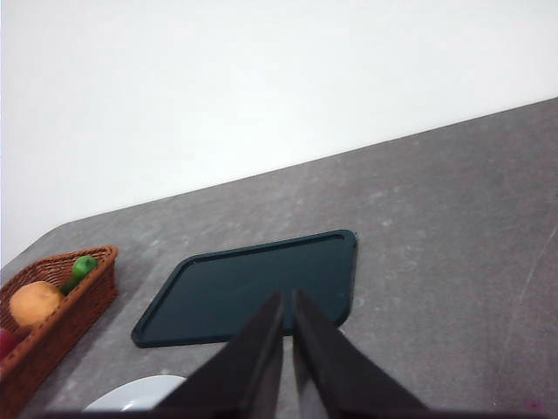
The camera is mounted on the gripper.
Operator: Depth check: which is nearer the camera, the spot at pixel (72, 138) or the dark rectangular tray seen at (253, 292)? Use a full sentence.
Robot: Checking the spot at pixel (72, 138) against the dark rectangular tray seen at (253, 292), the one with less depth is the dark rectangular tray seen at (253, 292).
